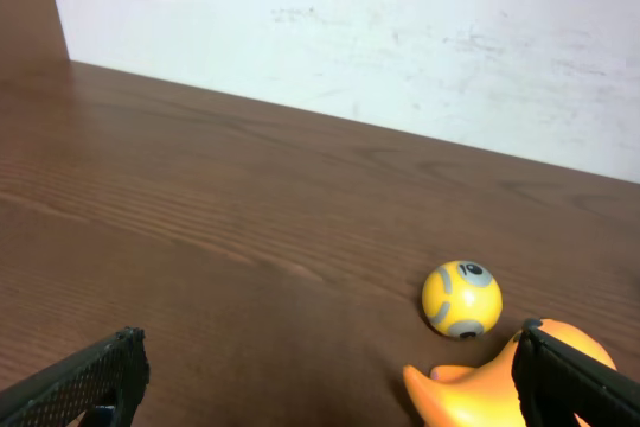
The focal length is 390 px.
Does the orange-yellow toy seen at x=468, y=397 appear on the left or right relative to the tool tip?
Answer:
Right.
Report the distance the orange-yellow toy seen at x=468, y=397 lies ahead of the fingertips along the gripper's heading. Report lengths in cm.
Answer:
6.8 cm.
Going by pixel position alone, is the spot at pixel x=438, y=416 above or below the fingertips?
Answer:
Below.
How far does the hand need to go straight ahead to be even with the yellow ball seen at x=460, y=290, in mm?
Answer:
151 mm.
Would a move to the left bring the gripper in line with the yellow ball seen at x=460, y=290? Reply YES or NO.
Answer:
NO.
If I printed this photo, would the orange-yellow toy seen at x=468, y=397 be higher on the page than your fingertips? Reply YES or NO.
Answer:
NO.
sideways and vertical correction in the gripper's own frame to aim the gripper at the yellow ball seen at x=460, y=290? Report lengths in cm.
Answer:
Right 9.7 cm, then down 9.7 cm.
